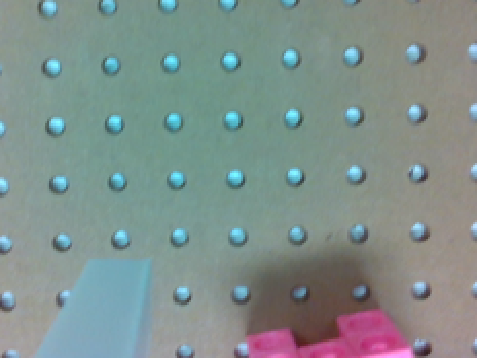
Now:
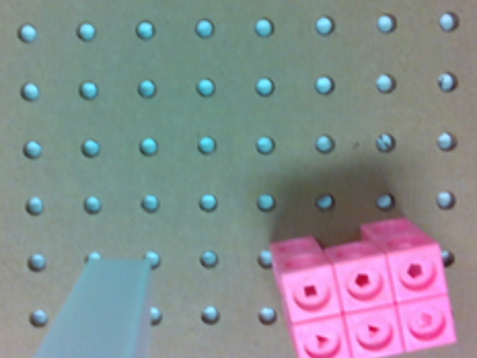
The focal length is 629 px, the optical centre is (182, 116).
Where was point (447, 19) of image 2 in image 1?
[415, 111]
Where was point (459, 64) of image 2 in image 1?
[429, 156]
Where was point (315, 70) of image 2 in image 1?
[286, 162]
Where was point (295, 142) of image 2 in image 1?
[267, 234]
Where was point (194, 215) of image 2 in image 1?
[168, 307]
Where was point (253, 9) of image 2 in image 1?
[223, 100]
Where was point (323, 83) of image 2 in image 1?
[294, 174]
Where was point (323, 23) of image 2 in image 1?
[293, 115]
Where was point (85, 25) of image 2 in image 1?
[56, 120]
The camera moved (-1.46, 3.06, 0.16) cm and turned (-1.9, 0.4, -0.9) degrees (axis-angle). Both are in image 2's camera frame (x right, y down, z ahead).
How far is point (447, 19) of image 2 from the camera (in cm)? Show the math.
In image 1: (415, 111)
Lens distortion: small
With the camera's turn undone = (415, 111) rotated by (1.9, -0.4, 0.9) degrees = (410, 94)
Parallax in y = 94 - 19 = 75 px
Pixels from centre = 94 - 116 = -22 px
Depth = (focal length · move down - pixels from centre · move ahead) / parallax = (629 · 3.06 - (-22) · 0.16) / 75 = (1924.74 - (-3.52)) / 75 = 1928.26 / 75 = 25.7 cm
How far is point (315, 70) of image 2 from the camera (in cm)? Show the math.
In image 1: (286, 162)
Lens distortion: small
With the camera's turn undone = (286, 162) rotated by (1.9, -0.4, 0.9) degrees = (281, 143)
Parallax in y = 143 - 70 = 73 px
Pixels from centre = 143 - 116 = 27 px
Depth = (focal length · move down - pixels from centre · move ahead) / parallax = (629 · 3.06 - 27 · 0.16) / 73 = (1924.74 - 4.32) / 73 = 1920.42 / 73 = 26.3 cm
